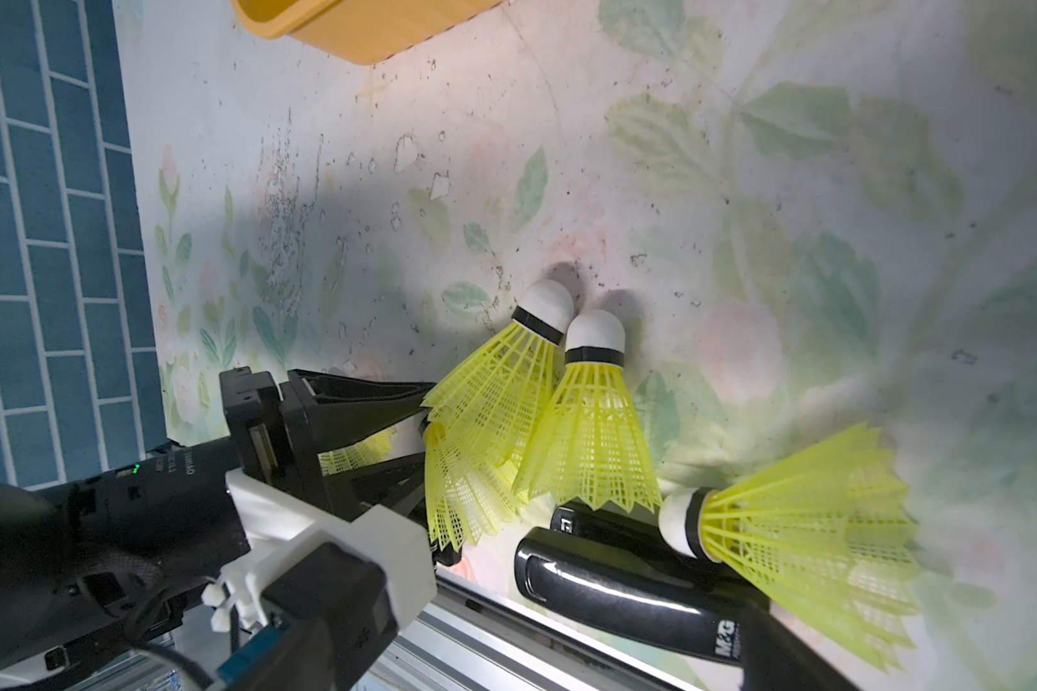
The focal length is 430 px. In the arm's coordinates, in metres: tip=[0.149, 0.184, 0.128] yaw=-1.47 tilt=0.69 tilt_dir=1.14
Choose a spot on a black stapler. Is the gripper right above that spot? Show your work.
Black stapler: at (618, 588)
Spot straight below the gripper: (667, 490)
Gap right in the picture ≈ -0.013 m
Gap up in the picture ≈ -0.036 m
Picture right, in the arm's axes = (cos(yaw), sin(yaw)) = (cos(-1.47), sin(-1.47)) = (0.101, -0.995)
Picture up, in the arm's axes = (-sin(yaw), cos(yaw)) = (0.995, 0.101)
Move = gap right * picture right + gap up * picture up = -0.013 * (0.101, -0.995) + (-0.036) * (0.995, 0.101) = (-0.037, 0.009) m
New position = tip + move = (0.149, 0.184) + (-0.037, 0.009) = (0.112, 0.193) m
Distance to move = sqrt((-0.037)^2 + 0.009^2) = 0.038 m
Lined up (within 0.02 m)? 0.038 >= 0.02, so no
